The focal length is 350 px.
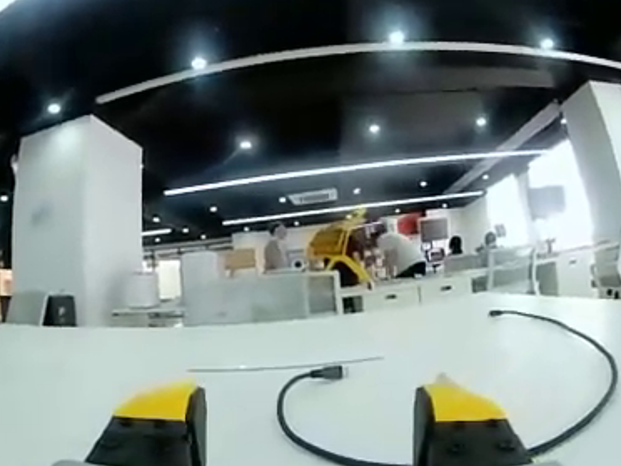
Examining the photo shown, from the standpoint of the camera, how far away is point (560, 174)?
490.8 cm

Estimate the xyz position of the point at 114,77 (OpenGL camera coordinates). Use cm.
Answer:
(-183.4, 143.3, -270.5)

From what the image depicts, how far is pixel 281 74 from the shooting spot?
3103 millimetres

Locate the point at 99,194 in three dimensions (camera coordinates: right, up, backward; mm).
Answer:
(-1893, 327, -2761)

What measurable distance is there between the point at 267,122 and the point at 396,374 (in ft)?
13.214

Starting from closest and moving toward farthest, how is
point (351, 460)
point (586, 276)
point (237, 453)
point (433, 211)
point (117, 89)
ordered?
point (351, 460), point (237, 453), point (586, 276), point (117, 89), point (433, 211)

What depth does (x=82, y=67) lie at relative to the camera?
7.995 ft

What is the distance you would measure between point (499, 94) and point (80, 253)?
4.760 m

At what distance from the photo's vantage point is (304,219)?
5.713m

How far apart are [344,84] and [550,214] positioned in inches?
102.90

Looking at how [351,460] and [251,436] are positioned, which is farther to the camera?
[251,436]

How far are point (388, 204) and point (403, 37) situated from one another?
11.584 feet

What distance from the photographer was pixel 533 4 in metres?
2.089

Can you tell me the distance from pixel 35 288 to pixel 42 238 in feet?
1.493

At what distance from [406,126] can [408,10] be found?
218.3 centimetres

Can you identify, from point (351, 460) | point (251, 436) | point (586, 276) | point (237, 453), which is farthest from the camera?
point (586, 276)

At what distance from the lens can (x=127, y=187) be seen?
128.75 inches

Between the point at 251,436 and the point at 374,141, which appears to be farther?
the point at 374,141

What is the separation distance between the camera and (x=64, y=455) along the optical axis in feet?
0.607

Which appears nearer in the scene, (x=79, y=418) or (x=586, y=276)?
(x=79, y=418)

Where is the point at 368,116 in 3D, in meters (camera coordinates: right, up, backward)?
(0.710, 1.428, -4.139)

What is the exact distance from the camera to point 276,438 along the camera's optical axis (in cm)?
25.2

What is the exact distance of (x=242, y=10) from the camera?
2.262 metres
